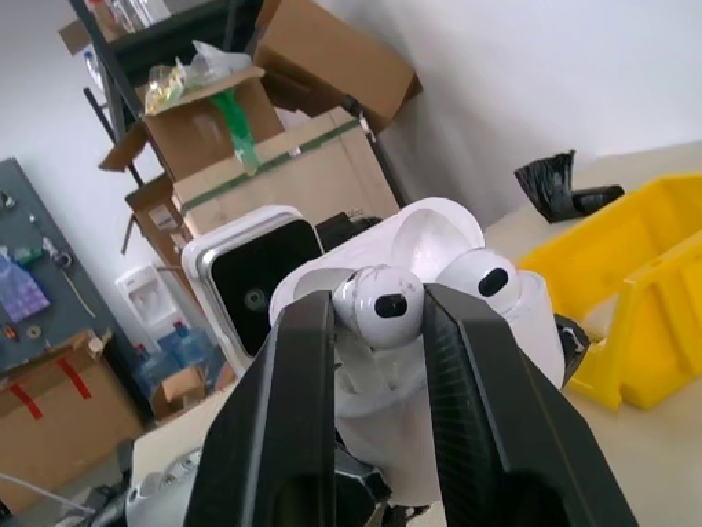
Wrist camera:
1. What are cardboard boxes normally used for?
Storing or shipping things
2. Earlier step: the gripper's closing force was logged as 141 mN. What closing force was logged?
141 mN
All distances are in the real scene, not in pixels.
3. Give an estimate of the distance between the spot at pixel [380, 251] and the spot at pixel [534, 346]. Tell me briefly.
Somewhere around 4.0 centimetres.
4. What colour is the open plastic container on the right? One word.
Yellow
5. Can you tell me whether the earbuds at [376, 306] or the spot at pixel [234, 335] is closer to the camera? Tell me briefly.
Should be the earbuds at [376, 306].
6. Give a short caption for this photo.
Gripper at a white earbud in a cluttered workspace
